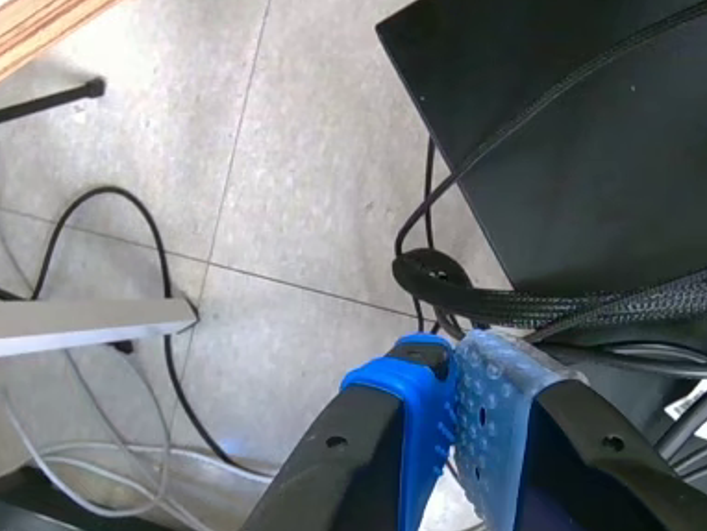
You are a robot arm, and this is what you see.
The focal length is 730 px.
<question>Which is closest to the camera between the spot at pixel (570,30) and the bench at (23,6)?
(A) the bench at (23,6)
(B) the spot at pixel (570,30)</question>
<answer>(A)</answer>
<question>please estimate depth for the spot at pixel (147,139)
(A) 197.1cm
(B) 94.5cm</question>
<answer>(B)</answer>
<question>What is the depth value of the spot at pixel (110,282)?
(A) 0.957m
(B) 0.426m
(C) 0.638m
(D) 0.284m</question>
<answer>(A)</answer>
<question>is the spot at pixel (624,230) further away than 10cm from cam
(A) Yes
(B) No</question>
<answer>(A)</answer>
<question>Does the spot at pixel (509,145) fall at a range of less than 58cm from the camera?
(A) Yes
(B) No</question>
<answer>(A)</answer>
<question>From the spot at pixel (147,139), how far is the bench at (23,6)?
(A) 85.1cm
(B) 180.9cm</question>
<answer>(A)</answer>
